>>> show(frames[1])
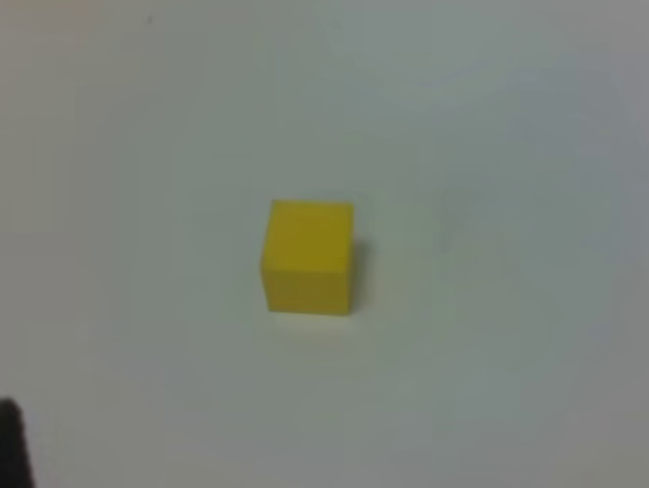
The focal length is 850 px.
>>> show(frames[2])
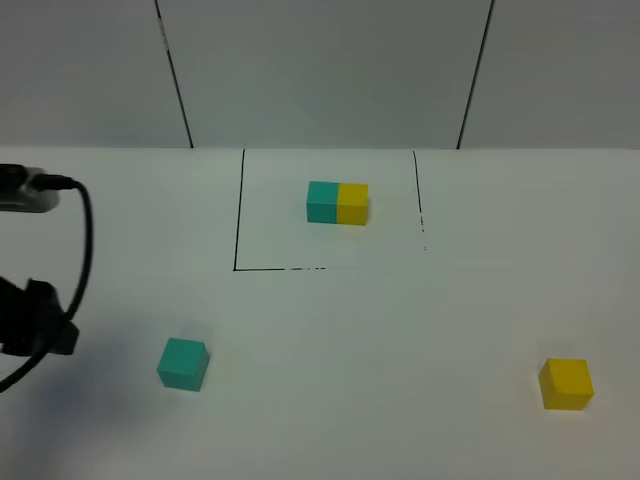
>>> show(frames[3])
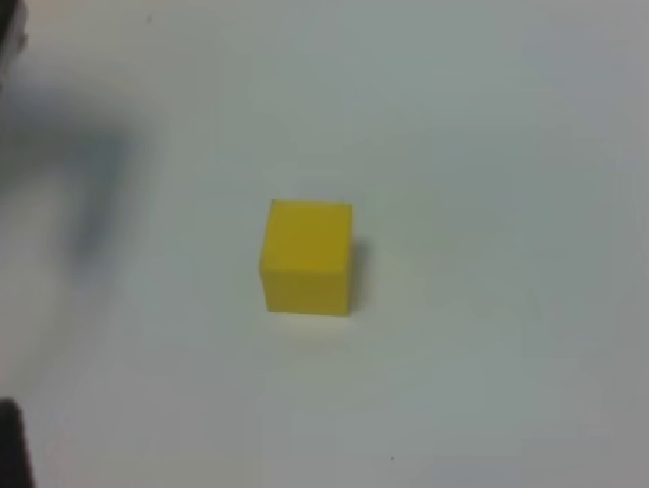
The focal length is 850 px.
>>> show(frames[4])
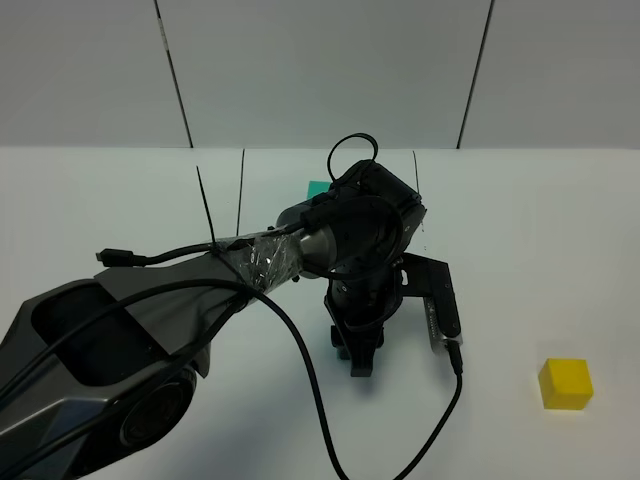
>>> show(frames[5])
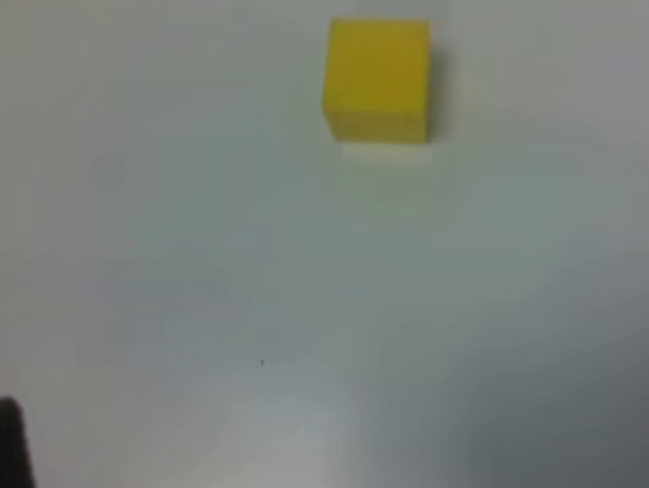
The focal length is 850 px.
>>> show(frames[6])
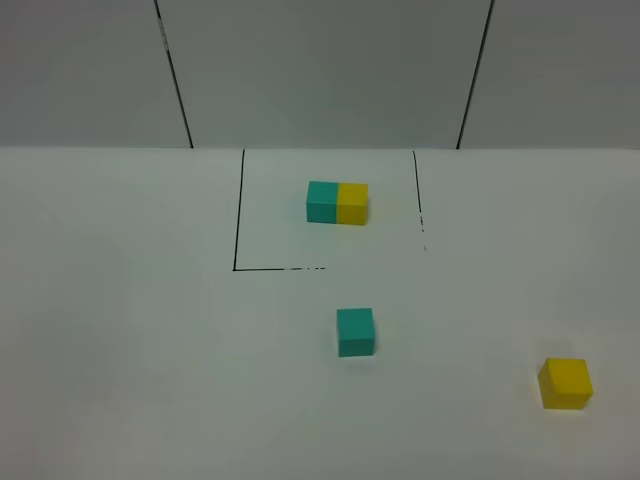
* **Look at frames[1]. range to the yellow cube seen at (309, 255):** 38 centimetres.
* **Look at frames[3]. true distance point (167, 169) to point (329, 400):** 17 centimetres.
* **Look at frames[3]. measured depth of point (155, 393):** 38 centimetres.
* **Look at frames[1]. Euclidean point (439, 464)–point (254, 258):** 14 centimetres.
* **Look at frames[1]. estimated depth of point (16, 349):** 40 centimetres.
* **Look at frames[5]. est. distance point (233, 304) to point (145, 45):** 13 centimetres.
